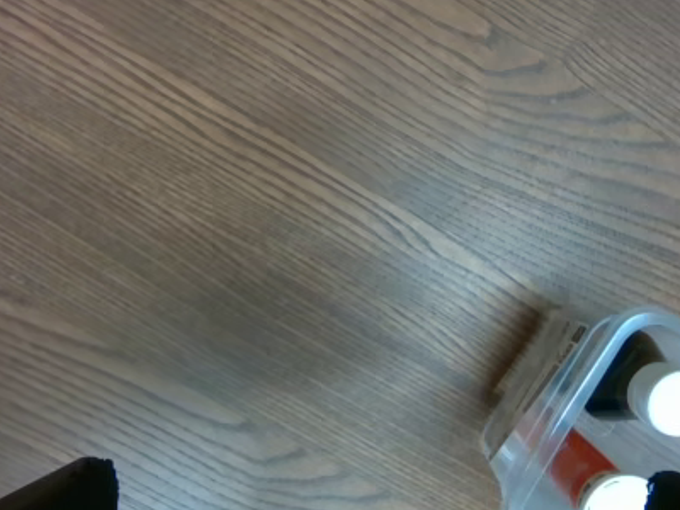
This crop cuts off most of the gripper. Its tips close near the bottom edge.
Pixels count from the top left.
The gap from the gripper tips to the white cap @ (x=668, y=390) is around 19.6 cm.
